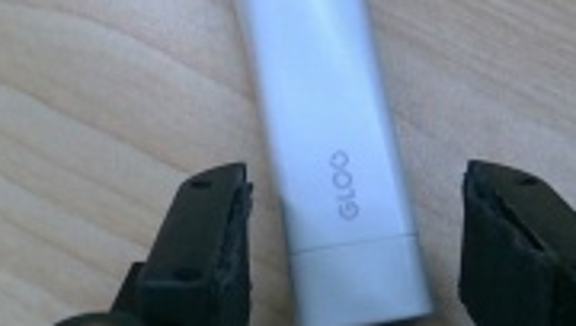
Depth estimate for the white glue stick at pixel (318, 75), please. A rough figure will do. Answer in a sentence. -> The distance from the camera to the white glue stick at pixel (318, 75) comes out to 11 cm.
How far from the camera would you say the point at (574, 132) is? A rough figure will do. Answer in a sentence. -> The point at (574, 132) is at a depth of 13 cm.
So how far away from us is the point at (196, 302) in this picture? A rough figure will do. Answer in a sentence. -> The distance from the camera to the point at (196, 302) is 7 cm.
